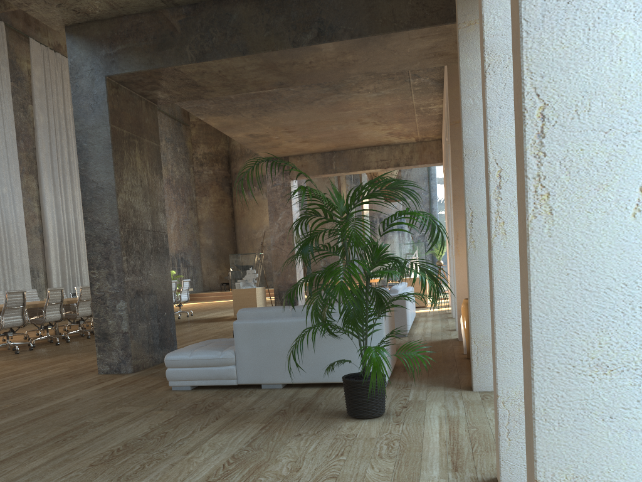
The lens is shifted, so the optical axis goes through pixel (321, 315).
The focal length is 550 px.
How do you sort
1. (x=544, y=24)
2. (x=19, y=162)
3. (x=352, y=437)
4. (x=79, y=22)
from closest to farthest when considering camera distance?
(x=544, y=24) → (x=352, y=437) → (x=79, y=22) → (x=19, y=162)

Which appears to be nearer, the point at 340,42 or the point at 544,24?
the point at 544,24

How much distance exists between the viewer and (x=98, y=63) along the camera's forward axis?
598cm

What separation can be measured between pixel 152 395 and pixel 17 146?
48.5ft

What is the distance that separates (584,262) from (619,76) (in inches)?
17.8

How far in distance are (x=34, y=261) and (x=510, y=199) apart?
17.4 m

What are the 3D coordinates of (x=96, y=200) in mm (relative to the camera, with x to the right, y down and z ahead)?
(-2502, -1279, 6133)

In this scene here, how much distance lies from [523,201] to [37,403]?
15.6ft

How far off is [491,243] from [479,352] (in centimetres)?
209

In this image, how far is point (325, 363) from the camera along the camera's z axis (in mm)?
4771

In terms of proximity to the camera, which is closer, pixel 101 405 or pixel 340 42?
pixel 101 405

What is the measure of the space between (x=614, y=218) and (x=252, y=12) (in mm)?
5268

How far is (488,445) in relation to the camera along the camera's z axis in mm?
3041

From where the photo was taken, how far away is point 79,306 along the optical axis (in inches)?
420

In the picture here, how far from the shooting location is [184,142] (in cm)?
2740

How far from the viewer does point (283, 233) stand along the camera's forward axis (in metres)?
13.6

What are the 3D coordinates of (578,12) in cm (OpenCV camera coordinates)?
(63, -74, 134)

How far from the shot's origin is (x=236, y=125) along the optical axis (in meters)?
10.4

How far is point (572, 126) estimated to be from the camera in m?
1.37

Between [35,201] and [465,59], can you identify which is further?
[35,201]

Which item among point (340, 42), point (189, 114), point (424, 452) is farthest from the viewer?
point (189, 114)

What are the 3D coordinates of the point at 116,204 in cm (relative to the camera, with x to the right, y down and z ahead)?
(-226, -122, 609)

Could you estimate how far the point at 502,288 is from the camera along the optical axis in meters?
2.36
